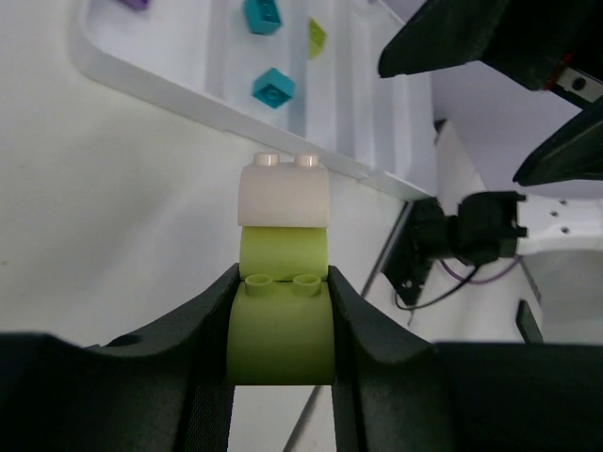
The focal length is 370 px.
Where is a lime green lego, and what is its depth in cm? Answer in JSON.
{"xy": [281, 253], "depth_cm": 13.1}
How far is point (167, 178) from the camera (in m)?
0.308
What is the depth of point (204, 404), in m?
0.085
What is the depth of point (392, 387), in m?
0.049
